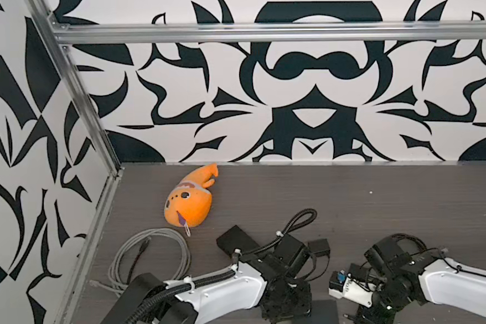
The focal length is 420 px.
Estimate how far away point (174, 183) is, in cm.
111.1
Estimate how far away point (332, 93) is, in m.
1.115
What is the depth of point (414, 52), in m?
1.028
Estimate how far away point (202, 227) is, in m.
1.067
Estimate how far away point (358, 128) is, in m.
1.204
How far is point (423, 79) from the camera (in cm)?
108.3
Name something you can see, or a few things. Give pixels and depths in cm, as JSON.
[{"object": "loose black cable", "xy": [146, 240], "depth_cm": 105.2}, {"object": "orange plush toy", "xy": [188, 206], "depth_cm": 103.5}]
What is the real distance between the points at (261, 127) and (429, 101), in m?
0.467
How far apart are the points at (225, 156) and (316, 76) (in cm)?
37.5
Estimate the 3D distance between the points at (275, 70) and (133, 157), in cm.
52.8
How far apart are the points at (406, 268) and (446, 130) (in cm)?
65.5
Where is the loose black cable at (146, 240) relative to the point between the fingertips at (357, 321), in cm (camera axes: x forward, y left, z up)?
13.5, 51.0, 16.6
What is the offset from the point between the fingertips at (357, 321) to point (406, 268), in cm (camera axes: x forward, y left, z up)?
-22.3, -4.7, 14.8
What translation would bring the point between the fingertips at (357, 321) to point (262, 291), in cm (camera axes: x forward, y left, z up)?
-25.5, 18.9, 11.7
